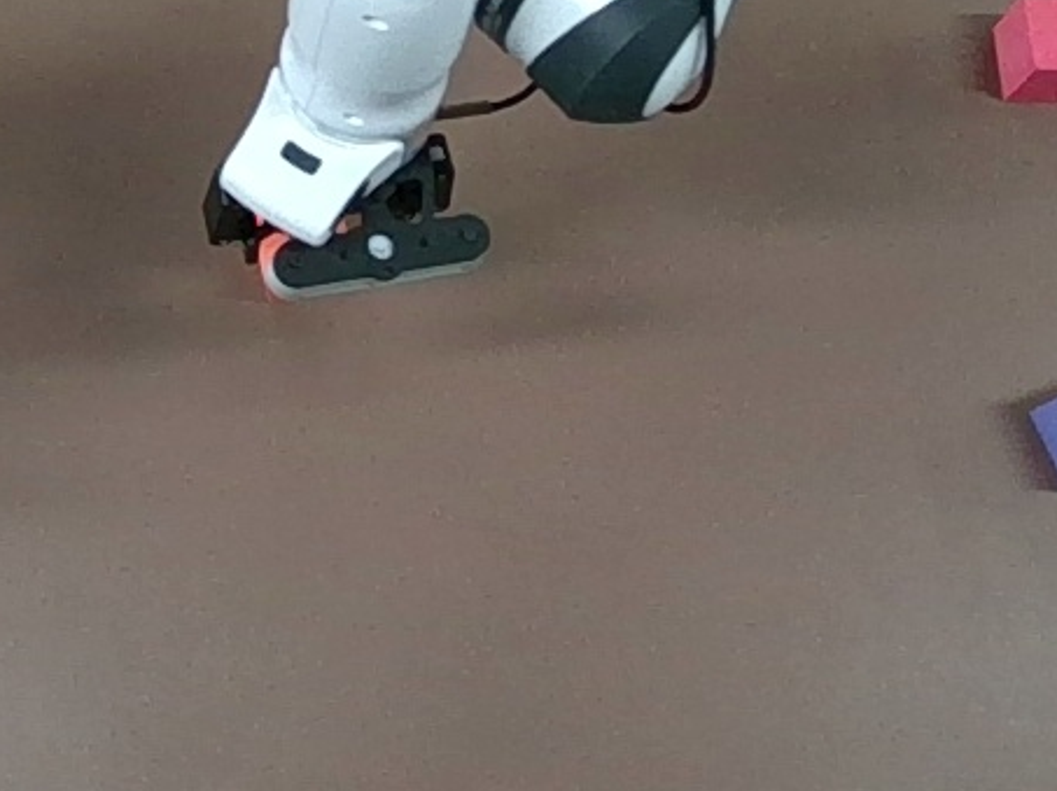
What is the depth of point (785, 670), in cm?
101.0
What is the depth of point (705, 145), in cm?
114.4
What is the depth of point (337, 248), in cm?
79.8
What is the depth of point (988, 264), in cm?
111.0
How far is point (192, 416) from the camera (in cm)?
108.0
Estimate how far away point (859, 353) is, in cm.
108.5
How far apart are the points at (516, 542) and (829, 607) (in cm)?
21.0
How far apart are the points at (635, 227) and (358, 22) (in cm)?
49.0
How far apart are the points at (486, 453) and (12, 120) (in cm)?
43.2
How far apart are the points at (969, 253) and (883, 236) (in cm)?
6.3
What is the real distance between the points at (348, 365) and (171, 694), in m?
0.250
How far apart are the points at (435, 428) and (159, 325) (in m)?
0.211
